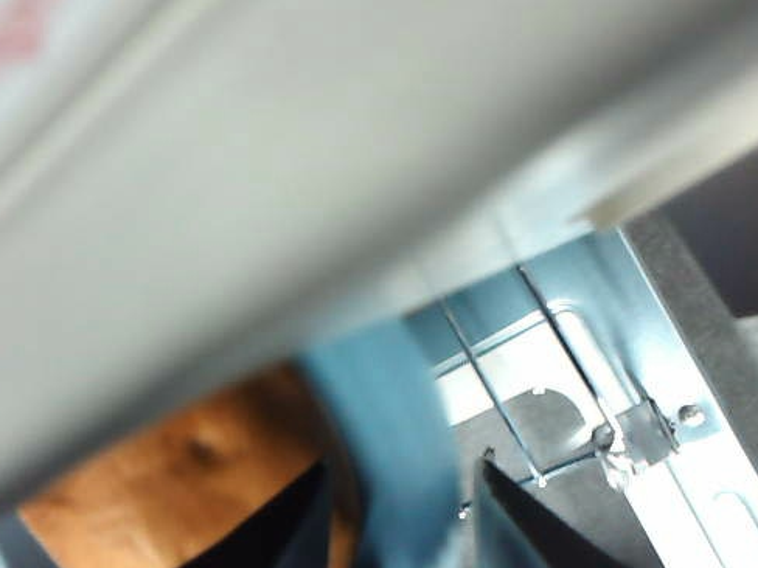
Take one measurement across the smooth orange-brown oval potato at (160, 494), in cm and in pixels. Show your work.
Physical size ≈ 5.6 cm
Opposite edges: (56, 562), (312, 398)
Size in the image = √((312 - 56)² + (562 - 398)²) = 304 px
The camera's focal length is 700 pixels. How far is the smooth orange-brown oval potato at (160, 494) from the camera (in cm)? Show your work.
Distance = focal length · physical size / size in the image = 700 · 5.6 / 304 = 12.9 cm
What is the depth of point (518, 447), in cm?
25.0
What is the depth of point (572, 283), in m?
0.194
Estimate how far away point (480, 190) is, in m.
0.080
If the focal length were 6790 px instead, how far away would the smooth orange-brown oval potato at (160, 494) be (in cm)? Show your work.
Distance = focal length · physical size / size in the image = 6790 · 5.6 / 304 = 125.1 cm
